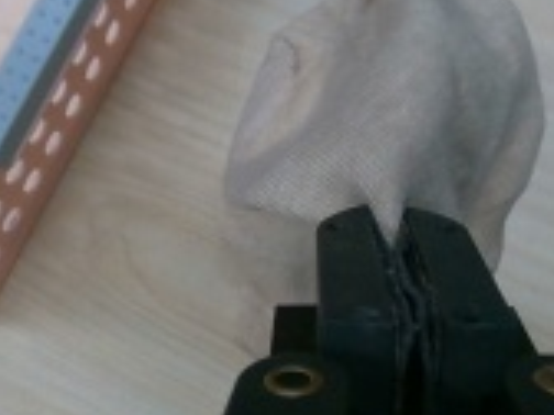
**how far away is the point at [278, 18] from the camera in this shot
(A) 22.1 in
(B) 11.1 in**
B

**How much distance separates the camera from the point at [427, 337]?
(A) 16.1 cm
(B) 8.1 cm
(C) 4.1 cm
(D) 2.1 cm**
B

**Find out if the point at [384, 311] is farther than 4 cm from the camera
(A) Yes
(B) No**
A

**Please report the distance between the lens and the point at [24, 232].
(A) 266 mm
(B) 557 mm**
A

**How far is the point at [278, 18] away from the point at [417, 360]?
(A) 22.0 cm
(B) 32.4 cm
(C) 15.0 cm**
A

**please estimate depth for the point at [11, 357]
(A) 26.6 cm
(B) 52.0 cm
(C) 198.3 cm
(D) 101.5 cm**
A

